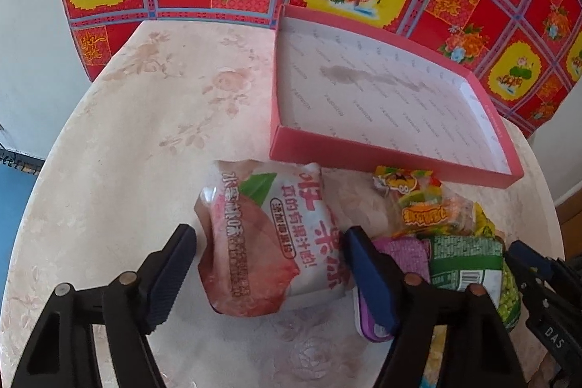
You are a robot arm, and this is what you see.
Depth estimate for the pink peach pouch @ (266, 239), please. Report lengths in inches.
4
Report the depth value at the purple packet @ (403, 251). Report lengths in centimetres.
11
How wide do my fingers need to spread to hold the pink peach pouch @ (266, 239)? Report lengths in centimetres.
6
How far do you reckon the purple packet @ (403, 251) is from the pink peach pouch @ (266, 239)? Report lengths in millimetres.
78
